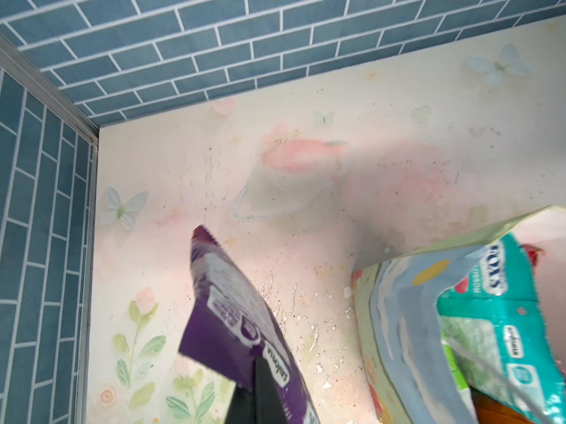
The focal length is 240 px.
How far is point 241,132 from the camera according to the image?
21.03 inches

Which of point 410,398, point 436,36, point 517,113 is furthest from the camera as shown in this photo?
point 436,36

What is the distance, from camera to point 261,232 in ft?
1.496

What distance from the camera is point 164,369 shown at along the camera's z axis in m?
0.375

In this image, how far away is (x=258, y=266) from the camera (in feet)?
1.422

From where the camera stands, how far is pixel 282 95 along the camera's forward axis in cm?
56.6

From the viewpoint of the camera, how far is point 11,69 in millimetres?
395

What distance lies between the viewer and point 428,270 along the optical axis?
191 mm

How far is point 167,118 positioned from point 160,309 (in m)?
0.408

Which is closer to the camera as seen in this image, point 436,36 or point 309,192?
point 309,192

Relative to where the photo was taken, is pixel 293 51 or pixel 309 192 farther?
pixel 293 51

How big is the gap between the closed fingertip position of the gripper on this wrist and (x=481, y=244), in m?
0.171

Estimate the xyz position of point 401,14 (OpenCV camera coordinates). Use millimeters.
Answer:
(233, -370, 537)

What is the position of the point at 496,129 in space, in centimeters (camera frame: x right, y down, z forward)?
(40.6, -14.8, 52.5)

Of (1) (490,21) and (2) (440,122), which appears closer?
(2) (440,122)

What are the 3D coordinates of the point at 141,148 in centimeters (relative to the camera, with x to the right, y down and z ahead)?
(-33.2, -13.9, 52.6)

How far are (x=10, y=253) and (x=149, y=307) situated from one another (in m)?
0.251

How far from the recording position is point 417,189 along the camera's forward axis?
0.483 metres

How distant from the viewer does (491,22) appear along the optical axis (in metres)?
0.603

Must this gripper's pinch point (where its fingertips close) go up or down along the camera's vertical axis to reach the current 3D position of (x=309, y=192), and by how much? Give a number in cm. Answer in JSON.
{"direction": "up", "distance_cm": 9.0}

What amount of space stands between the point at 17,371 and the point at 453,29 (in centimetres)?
104.0

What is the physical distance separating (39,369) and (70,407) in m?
0.087

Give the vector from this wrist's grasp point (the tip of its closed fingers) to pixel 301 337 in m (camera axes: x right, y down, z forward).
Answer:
(0.040, 0.142, 0.303)

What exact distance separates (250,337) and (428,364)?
146 millimetres

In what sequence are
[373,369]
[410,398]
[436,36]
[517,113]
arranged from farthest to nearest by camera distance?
[436,36] > [517,113] > [373,369] > [410,398]

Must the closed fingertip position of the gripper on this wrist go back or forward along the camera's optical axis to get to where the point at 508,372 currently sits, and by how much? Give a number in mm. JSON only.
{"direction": "forward", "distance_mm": 98}

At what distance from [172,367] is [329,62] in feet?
2.226
